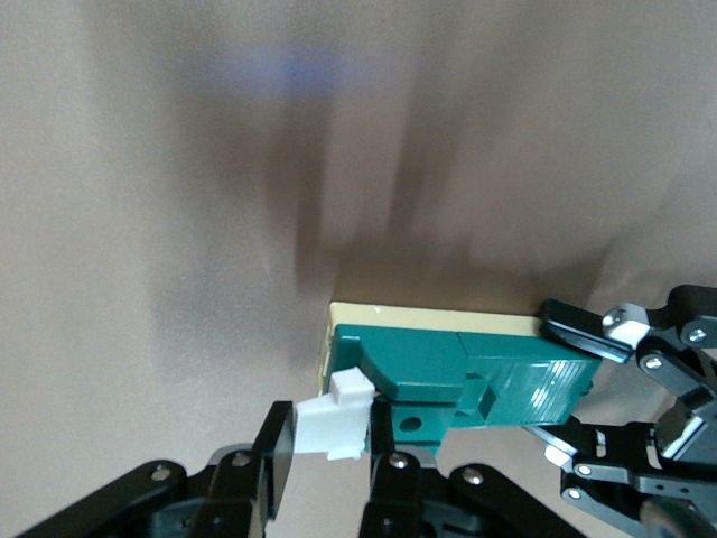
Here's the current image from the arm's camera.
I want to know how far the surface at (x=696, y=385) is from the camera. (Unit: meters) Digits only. 0.148
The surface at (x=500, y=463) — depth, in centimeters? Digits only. 24.2
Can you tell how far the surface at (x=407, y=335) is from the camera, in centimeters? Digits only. 16.1
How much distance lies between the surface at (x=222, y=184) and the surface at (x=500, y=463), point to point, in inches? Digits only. 8.2
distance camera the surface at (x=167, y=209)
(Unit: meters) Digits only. 0.146
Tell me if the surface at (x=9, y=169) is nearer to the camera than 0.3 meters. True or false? true
